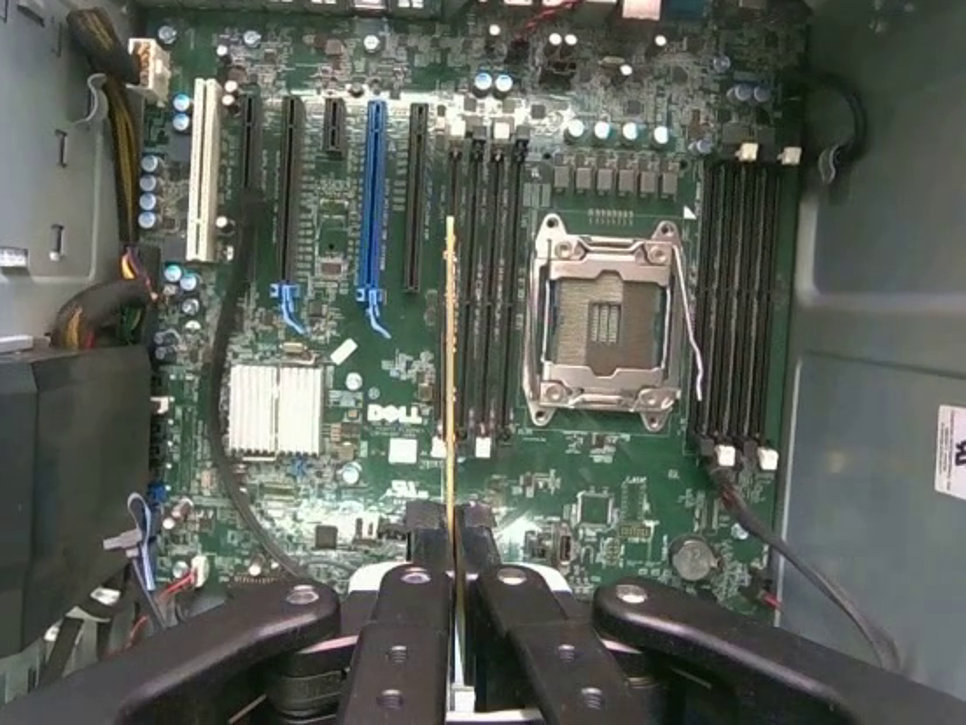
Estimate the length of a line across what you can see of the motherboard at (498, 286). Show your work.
Actual size ~ 30.5 cm
Endpoints: (163, 269), (787, 301)
Apparent size = sqrt((787 - 163)**2 + (301 - 269)**2) = 625 px
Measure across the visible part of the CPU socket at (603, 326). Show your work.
Actual size ~ 8.4 cm
Endpoints: (600, 410), (608, 236)
Apparent size = sqrt((608 - 600)**2 + (410 - 236)**2) = 174 px
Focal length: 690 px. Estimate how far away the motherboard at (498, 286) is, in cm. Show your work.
Distance from the camera = focal length * actual size / apparent size = 690 * 30.5 / 625 = 33.7 cm
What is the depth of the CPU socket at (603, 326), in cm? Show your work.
Distance from the camera = focal length * actual size / apparent size = 690 * 8.4 / 174 = 33.3 cm
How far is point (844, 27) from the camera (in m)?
0.305
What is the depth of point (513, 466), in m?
0.341
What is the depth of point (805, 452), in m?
0.322
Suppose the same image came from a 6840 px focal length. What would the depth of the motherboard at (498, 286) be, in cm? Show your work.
Distance from the camera = focal length * actual size / apparent size = 6840 * 30.5 / 625 = 333.8 cm
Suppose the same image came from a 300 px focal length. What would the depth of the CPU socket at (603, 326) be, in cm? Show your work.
Distance from the camera = focal length * actual size / apparent size = 300 * 8.4 / 174 = 14.5 cm
